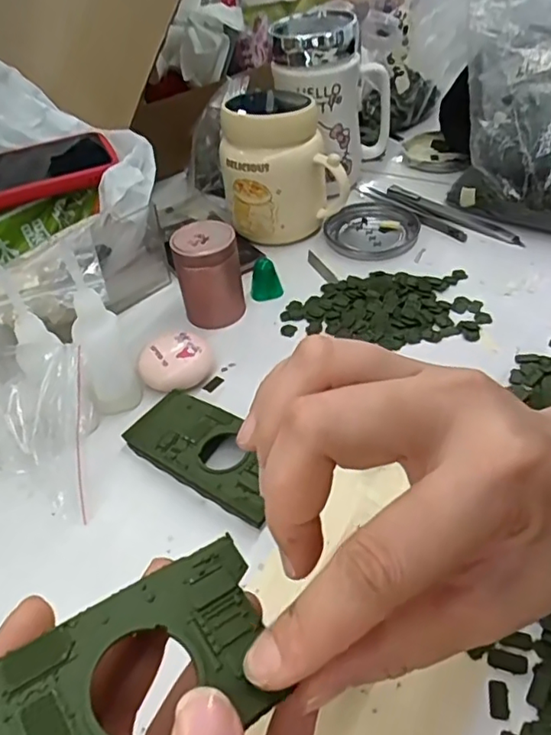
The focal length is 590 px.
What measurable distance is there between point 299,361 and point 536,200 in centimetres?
38.4

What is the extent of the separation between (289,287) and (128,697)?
332 millimetres

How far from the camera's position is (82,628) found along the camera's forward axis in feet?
0.505

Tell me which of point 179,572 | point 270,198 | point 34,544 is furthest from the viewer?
point 270,198

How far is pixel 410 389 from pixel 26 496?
262 mm

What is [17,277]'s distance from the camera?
366 millimetres

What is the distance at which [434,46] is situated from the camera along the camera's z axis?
2.409ft

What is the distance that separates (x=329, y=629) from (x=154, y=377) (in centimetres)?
26.0

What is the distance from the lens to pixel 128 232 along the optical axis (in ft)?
1.415

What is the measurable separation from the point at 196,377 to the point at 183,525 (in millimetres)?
102

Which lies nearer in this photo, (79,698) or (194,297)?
(79,698)

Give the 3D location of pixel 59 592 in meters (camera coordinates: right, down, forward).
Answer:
(-0.107, 0.111, 0.298)

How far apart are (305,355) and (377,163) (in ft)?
1.627

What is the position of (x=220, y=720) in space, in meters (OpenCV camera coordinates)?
(-0.013, 0.082, 0.139)

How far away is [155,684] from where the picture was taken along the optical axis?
0.181 metres

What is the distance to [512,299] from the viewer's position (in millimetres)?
429

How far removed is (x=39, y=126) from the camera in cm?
49.1

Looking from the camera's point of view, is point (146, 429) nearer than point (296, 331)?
Yes

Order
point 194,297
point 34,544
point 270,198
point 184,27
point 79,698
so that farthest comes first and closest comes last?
1. point 184,27
2. point 270,198
3. point 194,297
4. point 34,544
5. point 79,698

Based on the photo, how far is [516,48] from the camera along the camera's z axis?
1.524ft

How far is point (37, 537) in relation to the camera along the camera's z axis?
12.60 inches

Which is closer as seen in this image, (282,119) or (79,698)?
(79,698)

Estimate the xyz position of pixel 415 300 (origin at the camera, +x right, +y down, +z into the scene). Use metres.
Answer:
(0.101, -0.048, 0.424)
